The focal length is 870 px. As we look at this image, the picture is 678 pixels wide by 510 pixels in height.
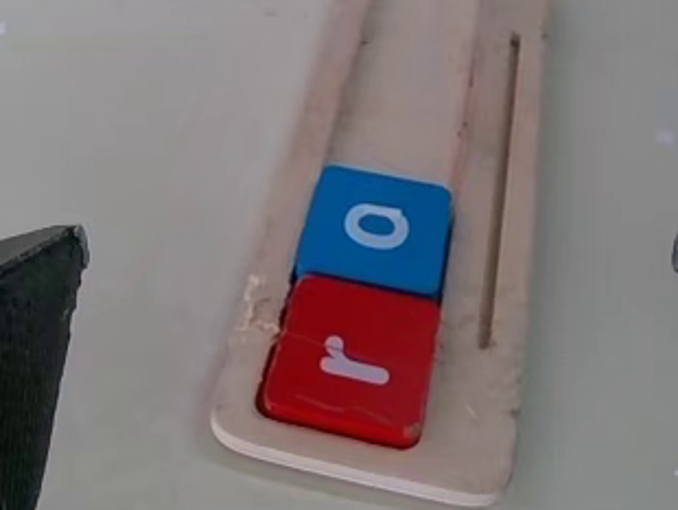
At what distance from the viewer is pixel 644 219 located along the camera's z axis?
21.3 centimetres

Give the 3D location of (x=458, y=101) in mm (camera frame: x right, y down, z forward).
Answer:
(32, -41, 228)

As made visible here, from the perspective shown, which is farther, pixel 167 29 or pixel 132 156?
pixel 167 29

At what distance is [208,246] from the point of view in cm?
19.7

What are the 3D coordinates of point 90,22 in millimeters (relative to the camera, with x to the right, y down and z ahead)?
(-70, -66, 238)

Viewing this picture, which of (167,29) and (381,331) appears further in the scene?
(167,29)

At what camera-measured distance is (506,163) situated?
0.704 ft

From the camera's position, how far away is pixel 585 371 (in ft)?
0.614

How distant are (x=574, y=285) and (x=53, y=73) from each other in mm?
144

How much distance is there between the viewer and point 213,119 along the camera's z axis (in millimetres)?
220

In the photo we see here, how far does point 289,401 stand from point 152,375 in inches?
1.19

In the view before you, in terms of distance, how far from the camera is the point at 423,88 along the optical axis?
9.06 inches

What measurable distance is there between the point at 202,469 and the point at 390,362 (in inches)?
1.66

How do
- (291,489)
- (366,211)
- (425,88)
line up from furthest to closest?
(425,88) → (366,211) → (291,489)

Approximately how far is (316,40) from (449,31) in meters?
0.039

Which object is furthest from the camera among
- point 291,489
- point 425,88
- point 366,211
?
point 425,88

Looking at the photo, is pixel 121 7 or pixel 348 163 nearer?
pixel 348 163

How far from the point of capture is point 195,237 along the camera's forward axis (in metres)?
0.198

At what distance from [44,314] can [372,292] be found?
103 mm

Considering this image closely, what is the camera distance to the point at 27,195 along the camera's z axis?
20.1cm

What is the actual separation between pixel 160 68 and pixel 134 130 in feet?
0.077

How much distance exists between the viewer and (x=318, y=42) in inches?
9.48

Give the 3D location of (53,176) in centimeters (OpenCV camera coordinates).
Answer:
(-6.9, -1.9, 20.4)
